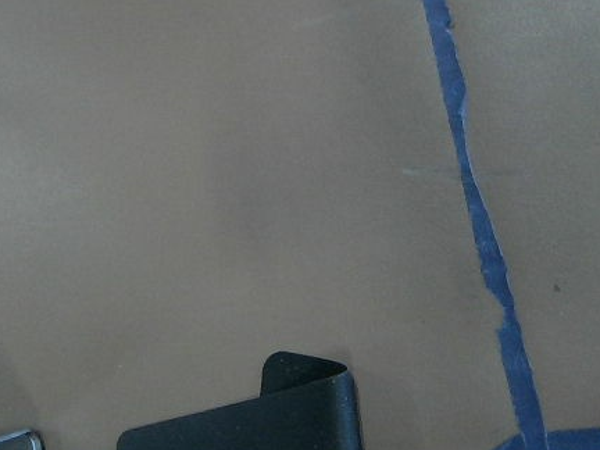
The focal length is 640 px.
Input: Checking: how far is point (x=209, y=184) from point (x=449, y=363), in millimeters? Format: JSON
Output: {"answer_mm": 149}
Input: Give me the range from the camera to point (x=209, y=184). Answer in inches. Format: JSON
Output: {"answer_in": 13.2}
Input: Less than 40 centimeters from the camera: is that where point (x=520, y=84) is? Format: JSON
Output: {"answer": true}
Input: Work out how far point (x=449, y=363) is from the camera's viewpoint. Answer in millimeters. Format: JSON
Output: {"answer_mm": 275}
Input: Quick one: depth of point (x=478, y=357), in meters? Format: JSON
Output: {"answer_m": 0.271}
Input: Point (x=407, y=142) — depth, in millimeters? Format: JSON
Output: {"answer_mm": 291}
